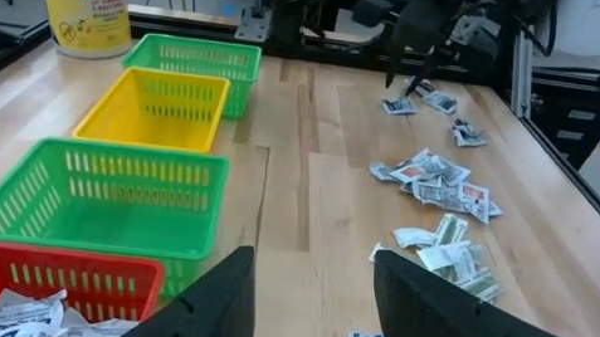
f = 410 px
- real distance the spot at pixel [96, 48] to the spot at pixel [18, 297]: 44 centimeters
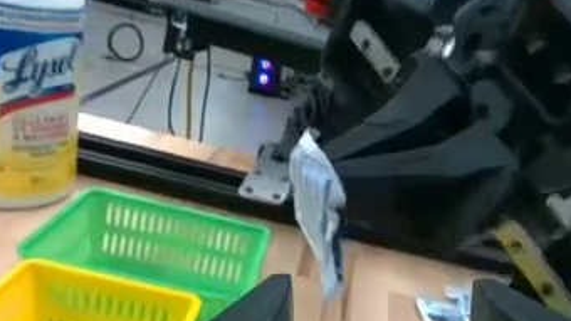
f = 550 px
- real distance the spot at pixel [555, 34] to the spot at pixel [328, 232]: 11 centimeters
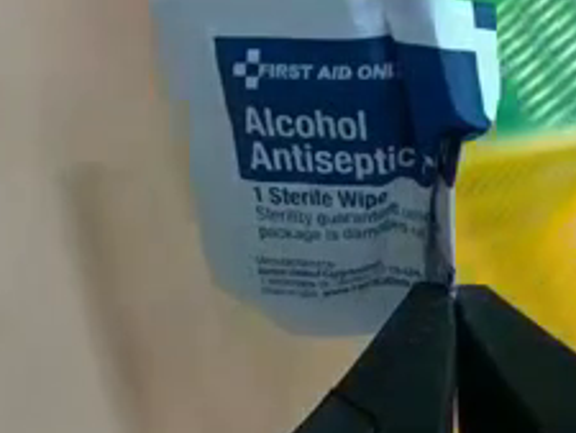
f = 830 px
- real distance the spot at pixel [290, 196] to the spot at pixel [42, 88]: 22 centimeters
